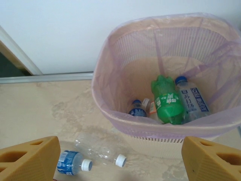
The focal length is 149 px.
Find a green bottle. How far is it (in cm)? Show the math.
Pixel: (167, 100)
Endpoints: (154, 103), (179, 97)
Apparent span = √((179 − 154)² + (103 − 97)²) = 26 px
Physical span ≈ 5.8 cm
Depth = focal length × physical span ÷ apparent span = 149 × 5.8 ÷ 26 = 33.2 cm
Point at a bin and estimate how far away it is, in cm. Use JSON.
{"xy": [113, 75], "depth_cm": 32.8}
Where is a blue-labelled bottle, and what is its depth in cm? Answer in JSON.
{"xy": [192, 100], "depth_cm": 34.7}
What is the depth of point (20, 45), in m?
0.685
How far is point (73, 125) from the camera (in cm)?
55.1
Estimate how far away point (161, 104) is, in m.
0.345
